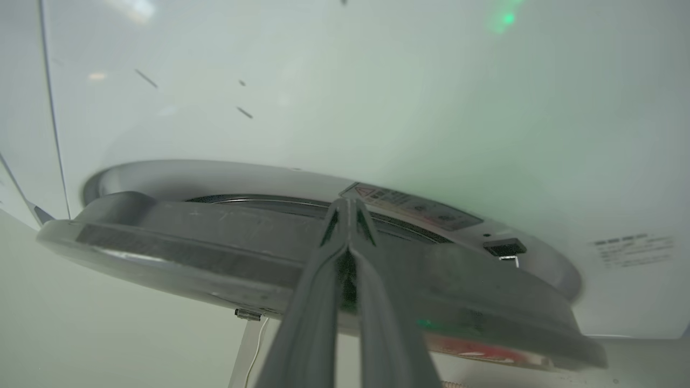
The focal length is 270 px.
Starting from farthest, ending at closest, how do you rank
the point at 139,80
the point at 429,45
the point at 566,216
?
the point at 566,216, the point at 139,80, the point at 429,45

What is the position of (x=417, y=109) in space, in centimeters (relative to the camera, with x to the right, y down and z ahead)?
(2.2, -2.4, 7.6)

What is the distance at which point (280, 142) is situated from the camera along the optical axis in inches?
3.84

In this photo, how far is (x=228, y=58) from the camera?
71 mm

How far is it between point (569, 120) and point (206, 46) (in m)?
0.100

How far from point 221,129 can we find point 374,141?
0.055 m

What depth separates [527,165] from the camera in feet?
0.299

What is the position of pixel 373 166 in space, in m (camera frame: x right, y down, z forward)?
(0.012, -0.010, 0.104)

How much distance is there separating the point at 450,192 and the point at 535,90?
0.053 metres

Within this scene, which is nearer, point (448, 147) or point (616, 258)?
point (448, 147)

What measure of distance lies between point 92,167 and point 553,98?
19.9cm

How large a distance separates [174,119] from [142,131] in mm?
21

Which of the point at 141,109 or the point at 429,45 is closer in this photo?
the point at 429,45

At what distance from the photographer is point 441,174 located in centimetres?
10.2

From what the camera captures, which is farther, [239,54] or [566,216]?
[566,216]

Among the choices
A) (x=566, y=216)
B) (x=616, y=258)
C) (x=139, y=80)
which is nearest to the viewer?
(x=139, y=80)

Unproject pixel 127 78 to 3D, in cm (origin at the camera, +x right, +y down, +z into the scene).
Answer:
(-6.7, -3.6, 8.1)

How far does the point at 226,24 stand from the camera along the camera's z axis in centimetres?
6.3

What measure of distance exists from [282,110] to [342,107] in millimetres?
19

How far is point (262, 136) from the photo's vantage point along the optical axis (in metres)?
0.096

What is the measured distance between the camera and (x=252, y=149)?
10.4 cm

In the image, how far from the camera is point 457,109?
0.243 feet

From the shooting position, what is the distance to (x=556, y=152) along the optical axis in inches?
3.23
